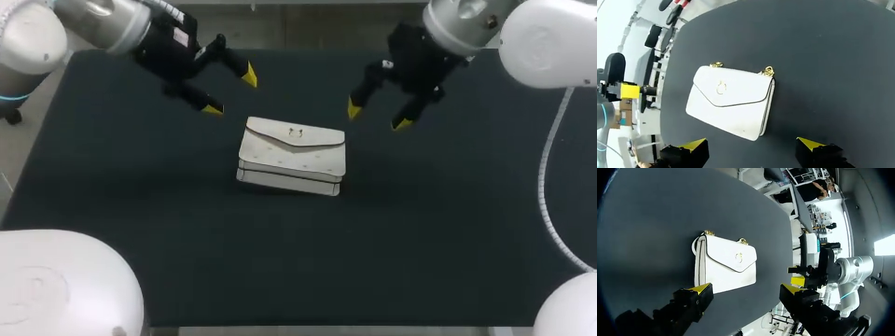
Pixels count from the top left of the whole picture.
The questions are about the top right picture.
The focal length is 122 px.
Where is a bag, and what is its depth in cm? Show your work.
Pixel: (732, 100)
Edge pixels: (722, 129), (738, 70)
Size in the image = sqrt((738 - 722)**2 + (129 - 70)**2) = 61 px
Real size ~ 13.1 cm
Depth = focal length * real size / size in the image = 122 * 13.1 / 61 = 26.2 cm
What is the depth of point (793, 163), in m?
0.233
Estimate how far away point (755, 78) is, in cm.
23.7
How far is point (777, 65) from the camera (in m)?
0.280
